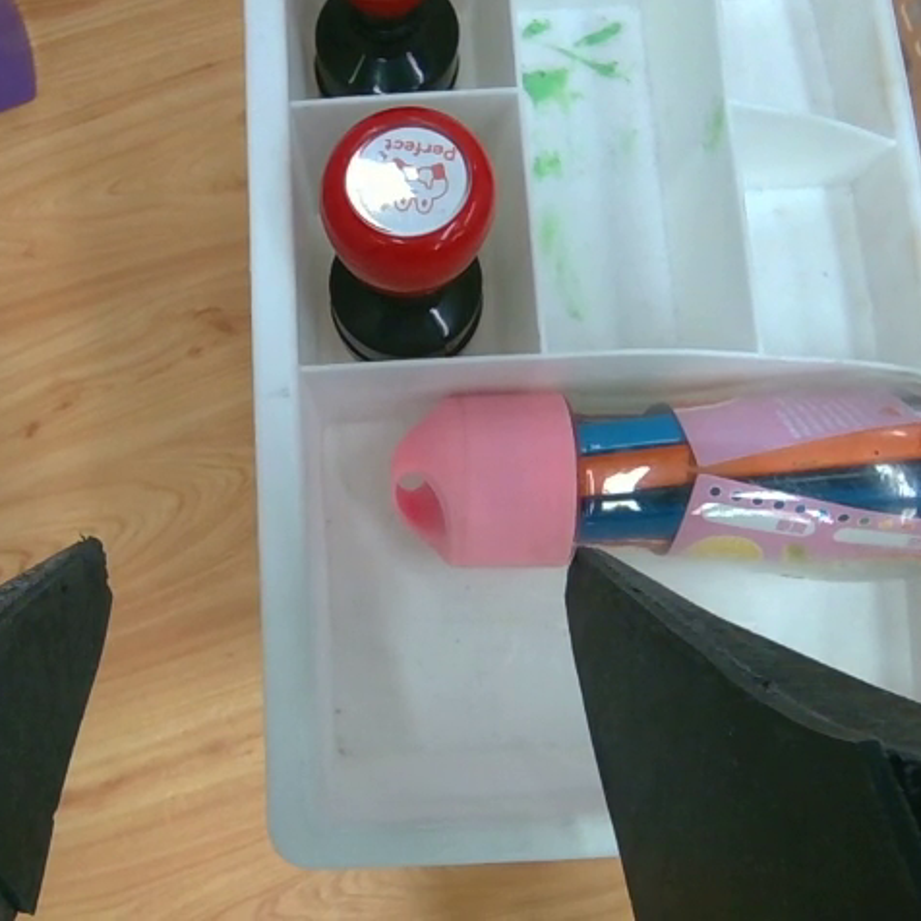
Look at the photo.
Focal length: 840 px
The 3D distance between the pink cap located at column 484, row 461 and the white tray located at column 718, row 254 comes to 8.6 cm.
The pink cap located at column 484, row 461 measures 4.3 cm across.
The pink cap located at column 484, row 461 has a depth from the camera of 18.6 cm.
